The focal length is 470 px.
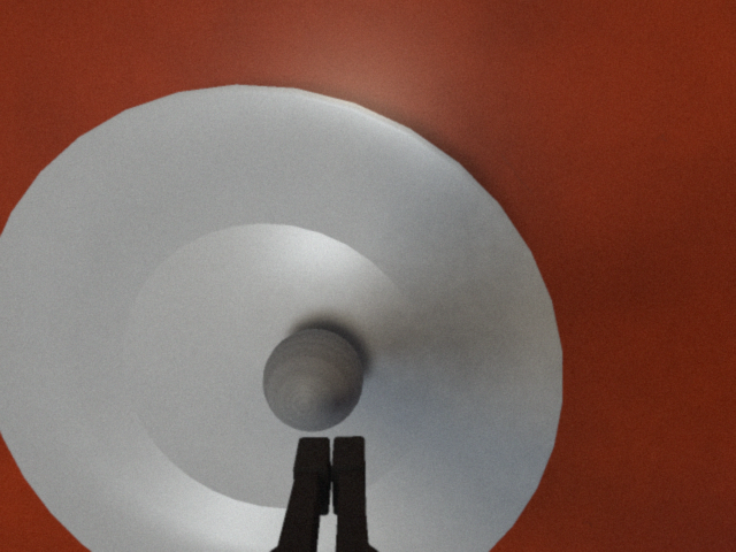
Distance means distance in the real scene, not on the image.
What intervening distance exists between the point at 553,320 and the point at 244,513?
0.605ft

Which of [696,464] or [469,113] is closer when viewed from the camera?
[469,113]

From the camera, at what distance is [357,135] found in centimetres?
18.1

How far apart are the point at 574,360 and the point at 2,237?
0.26 metres

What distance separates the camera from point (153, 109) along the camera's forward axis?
0.592ft

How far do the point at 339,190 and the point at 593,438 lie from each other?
0.560 ft

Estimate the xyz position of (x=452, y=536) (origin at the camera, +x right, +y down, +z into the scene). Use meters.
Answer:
(0.041, 0.126, 0.227)

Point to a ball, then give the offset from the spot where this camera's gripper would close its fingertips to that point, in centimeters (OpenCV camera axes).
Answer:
(313, 380), offset (-1.0, -1.9, 2.9)

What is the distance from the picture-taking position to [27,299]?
0.21 meters

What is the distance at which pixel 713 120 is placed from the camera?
190 millimetres

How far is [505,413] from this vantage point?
8.32 inches

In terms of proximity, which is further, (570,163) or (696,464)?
(696,464)

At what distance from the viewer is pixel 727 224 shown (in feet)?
0.66

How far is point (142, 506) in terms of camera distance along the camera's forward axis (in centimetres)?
24.1

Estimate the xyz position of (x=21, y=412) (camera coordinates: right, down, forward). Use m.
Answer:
(-0.164, 0.064, 0.222)

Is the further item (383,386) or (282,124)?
(383,386)

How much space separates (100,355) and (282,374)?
0.342 feet

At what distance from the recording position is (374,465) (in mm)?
236

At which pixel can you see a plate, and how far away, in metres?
(242, 263), 0.213 metres
